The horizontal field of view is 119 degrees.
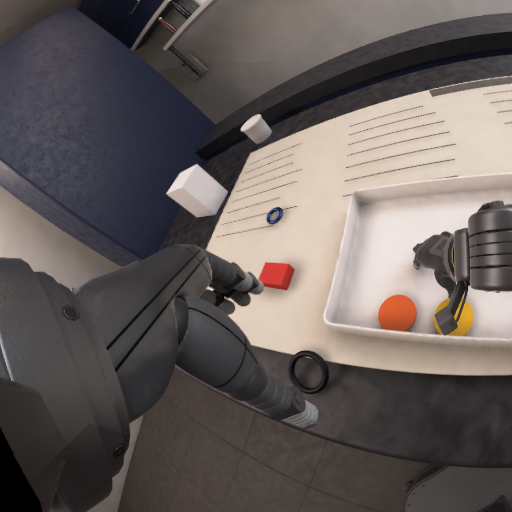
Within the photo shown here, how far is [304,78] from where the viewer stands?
116.1cm

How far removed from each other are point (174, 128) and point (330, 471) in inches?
93.04

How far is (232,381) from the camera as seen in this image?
0.079 meters

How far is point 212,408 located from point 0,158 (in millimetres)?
2114

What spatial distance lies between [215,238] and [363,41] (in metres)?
2.015

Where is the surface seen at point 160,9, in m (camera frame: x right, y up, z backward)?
(-0.785, 2.027, -1.193)

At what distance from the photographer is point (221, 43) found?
169.6 centimetres

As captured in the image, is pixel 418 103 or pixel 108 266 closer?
pixel 418 103

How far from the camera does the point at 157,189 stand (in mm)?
1505

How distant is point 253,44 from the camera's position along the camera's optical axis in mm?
1655

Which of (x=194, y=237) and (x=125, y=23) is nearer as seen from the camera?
(x=194, y=237)

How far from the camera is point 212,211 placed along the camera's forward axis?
1056 millimetres

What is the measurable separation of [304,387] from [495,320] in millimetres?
359

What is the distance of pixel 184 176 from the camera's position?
100.9 centimetres

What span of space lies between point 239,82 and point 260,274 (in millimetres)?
2343

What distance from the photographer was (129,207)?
1361 mm

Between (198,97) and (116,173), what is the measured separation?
5.528 feet

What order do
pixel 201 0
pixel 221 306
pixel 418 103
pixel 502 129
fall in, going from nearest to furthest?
pixel 221 306
pixel 502 129
pixel 418 103
pixel 201 0

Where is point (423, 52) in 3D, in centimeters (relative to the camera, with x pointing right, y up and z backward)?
(72.7, 88.3, -63.3)

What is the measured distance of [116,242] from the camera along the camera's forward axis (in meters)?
1.299

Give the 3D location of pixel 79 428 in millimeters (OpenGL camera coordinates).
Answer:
(-28, -27, -25)

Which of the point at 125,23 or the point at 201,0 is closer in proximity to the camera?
the point at 201,0

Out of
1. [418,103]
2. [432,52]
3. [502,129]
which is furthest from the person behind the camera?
[432,52]
